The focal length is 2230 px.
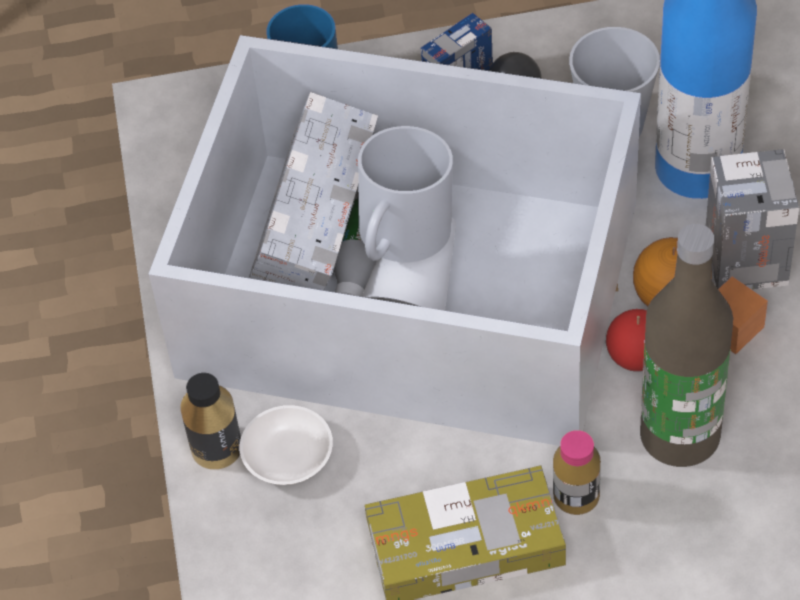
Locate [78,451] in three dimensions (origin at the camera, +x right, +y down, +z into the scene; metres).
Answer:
(-0.418, 0.197, 2.901)

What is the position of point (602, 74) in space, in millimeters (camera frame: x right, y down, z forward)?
(210, -234, 2315)

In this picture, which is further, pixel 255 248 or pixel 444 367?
pixel 255 248

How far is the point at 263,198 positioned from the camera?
90.36 inches

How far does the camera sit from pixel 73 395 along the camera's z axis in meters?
2.95

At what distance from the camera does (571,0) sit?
332.1cm

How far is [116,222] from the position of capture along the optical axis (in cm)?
312.2

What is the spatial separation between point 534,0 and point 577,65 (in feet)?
3.51

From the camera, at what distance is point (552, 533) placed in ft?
6.57

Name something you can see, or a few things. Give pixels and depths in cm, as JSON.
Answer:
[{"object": "mug", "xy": [405, 213], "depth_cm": 205.3}, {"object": "bottle", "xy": [576, 473], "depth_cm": 200.4}]

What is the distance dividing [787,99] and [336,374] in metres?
0.59

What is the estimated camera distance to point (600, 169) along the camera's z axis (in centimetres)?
221.4

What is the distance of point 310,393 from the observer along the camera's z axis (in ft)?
7.00

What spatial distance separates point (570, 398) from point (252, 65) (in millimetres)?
478

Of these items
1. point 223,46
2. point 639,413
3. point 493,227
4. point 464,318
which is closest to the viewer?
point 464,318

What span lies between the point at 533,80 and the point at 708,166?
0.690ft

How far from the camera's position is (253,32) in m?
3.32

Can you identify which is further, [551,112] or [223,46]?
[223,46]
